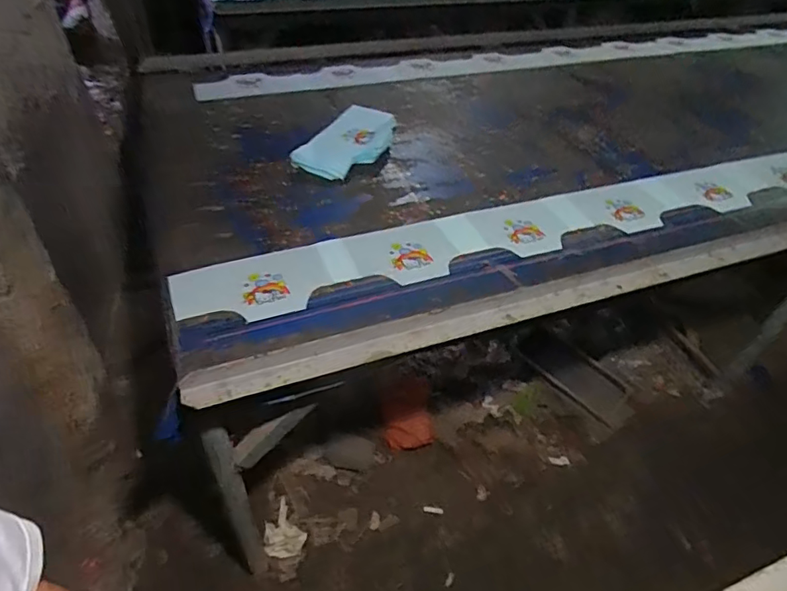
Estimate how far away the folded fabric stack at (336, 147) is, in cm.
133.4
